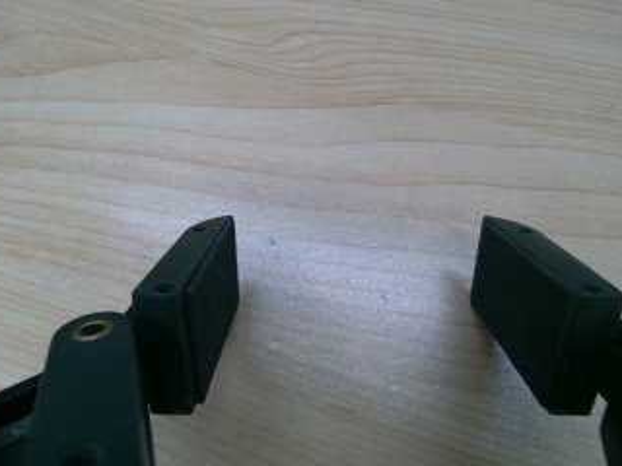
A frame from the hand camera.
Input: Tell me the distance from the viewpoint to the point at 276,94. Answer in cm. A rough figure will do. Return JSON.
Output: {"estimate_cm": 14}
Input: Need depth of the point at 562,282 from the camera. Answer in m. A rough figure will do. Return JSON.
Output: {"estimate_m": 0.07}
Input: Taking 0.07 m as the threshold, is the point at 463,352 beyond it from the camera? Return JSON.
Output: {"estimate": true}
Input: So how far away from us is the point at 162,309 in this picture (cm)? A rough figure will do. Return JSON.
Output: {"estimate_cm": 6}
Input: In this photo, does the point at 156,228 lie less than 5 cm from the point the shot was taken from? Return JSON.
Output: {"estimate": false}
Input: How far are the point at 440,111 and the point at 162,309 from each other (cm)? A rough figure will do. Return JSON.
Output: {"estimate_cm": 11}
